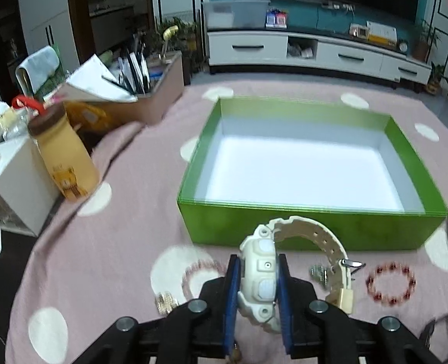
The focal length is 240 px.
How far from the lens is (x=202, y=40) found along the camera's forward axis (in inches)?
64.93

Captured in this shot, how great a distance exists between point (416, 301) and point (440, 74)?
2823mm

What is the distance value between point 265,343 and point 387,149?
33.4 centimetres

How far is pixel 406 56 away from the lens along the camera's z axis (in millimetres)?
1469

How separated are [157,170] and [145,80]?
0.669 ft

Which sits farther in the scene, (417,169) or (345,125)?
(345,125)

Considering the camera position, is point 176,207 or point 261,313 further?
point 176,207

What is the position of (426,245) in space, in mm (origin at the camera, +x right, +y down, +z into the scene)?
(257, 79, 213)

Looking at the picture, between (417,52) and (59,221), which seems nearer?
(59,221)

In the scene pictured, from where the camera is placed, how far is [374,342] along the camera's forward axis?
52 millimetres

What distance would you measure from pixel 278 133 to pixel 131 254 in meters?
0.28

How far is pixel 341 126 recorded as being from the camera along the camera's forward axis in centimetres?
33.6

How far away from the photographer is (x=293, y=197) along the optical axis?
0.29 m

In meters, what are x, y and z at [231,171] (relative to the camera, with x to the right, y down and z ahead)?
(0.010, -0.015, 0.331)

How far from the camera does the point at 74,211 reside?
294 mm

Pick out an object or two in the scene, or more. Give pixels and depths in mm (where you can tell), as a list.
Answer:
- pink bead bracelet (198, 273)
- jar (62, 152): 273 mm
- red bead bracelet (391, 283)
- cream plastic watch (262, 280): 93 mm
- open green box (308, 171): 320 mm

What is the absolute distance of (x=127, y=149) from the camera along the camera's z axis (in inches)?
15.62

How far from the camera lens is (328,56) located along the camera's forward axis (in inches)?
62.36
